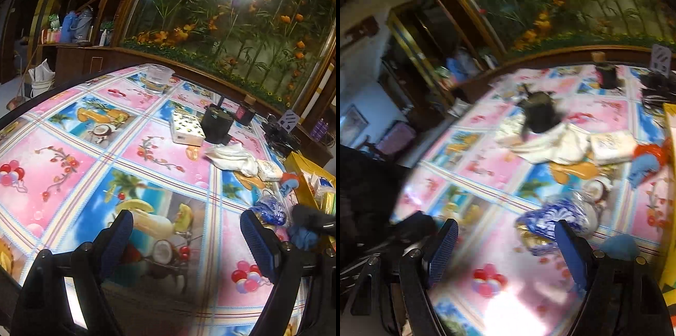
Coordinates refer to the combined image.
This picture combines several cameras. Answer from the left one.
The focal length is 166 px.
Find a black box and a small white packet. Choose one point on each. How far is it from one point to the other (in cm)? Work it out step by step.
Black box: pixel (218, 124), depth ≈ 30.1 cm
Small white packet: pixel (269, 170), depth ≈ 30.0 cm
Difference across the image ≈ 13.5 cm
Depth difference = 30.1 − 30.0 = 0.1 cm
Straight-line distance = √(difference across the image² + depth difference²) = √(13.5² + 0.1²) = 13.5 cm
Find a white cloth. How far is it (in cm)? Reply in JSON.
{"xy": [231, 157], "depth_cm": 27.7}
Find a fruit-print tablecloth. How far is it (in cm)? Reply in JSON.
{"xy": [61, 172], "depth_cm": 15.5}
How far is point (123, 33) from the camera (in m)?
1.052
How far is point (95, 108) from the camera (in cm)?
26.8
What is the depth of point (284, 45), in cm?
97.6
